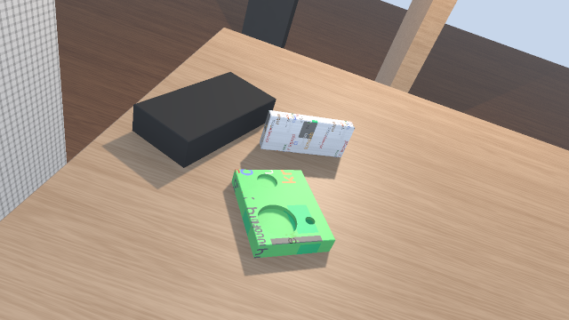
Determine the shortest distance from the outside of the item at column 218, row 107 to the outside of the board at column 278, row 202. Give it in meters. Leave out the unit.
0.04

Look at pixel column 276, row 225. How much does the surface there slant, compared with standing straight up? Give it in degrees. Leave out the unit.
90

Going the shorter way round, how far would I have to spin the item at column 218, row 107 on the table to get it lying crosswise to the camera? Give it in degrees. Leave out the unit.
56

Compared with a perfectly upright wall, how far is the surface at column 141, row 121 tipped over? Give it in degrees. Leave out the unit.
0

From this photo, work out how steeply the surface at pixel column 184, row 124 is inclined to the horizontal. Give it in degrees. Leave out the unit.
0

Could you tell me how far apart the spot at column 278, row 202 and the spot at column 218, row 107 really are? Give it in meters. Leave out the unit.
0.13

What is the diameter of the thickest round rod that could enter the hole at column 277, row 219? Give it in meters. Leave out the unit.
0.03

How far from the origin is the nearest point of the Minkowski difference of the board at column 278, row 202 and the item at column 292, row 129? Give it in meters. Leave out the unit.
0.05

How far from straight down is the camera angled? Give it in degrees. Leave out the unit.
54

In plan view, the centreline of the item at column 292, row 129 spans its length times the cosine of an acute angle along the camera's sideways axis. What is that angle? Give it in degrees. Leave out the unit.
11

